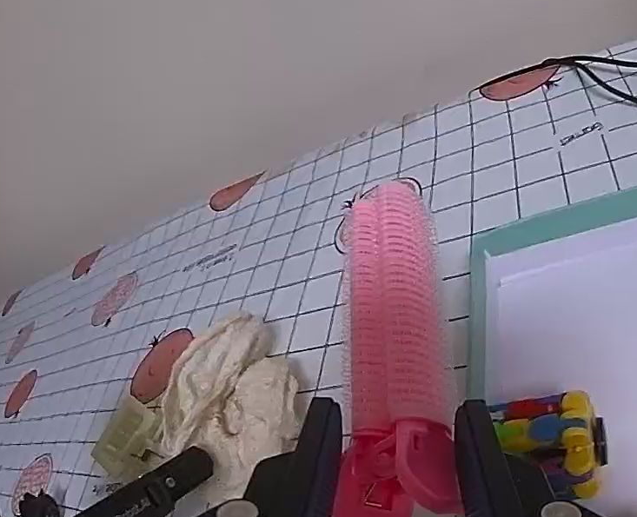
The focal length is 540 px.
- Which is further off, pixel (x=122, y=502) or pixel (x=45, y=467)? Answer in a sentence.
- Of pixel (x=122, y=502) and pixel (x=45, y=467), the one farther from the camera is pixel (x=45, y=467).
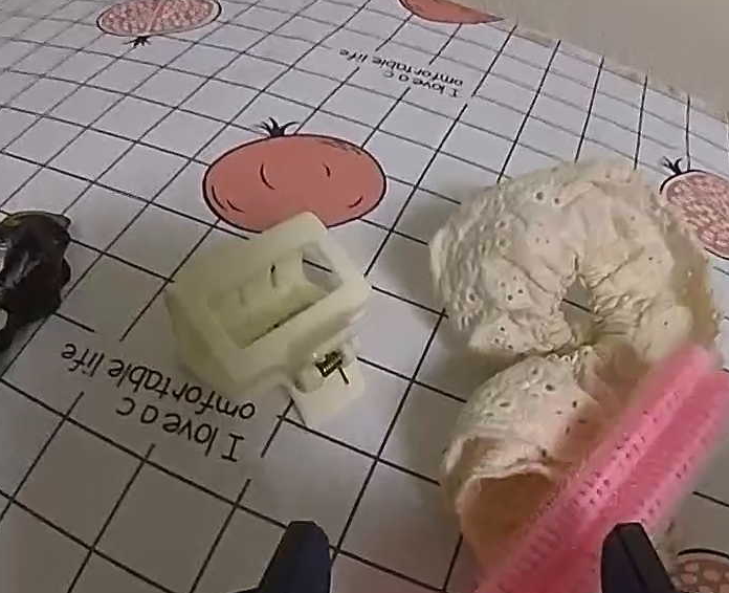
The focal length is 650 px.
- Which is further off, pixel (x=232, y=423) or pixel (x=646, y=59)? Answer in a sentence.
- Of pixel (x=232, y=423) and pixel (x=646, y=59), the one farther from the camera is pixel (x=646, y=59).
